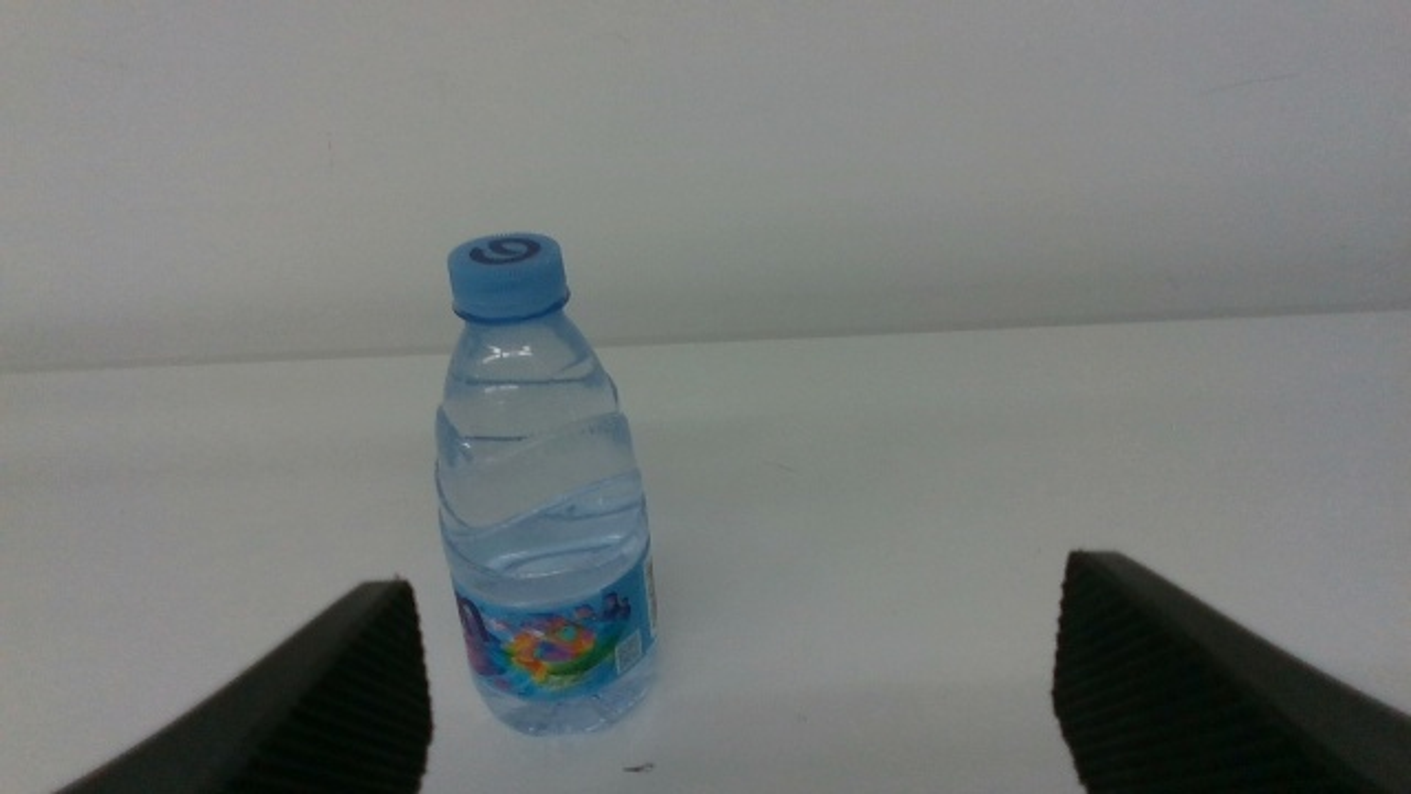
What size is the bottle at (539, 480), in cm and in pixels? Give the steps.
Real span ≈ 15.9 cm
Opposite edges: (512, 234), (567, 730)
Span in pixels = √((567 − 512)² + (730 − 234)²) = 499 px
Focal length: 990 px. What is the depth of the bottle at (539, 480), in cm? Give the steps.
Distance from the camera = focal length × real span / span in pixels = 990 × 15.9 / 499 = 31.5 cm
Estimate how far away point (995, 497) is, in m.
0.440
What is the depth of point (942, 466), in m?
0.463
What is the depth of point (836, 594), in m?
0.388
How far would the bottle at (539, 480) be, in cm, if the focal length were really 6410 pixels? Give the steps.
Distance from the camera = focal length × real span / span in pixels = 6410 × 15.9 / 499 = 204.2 cm
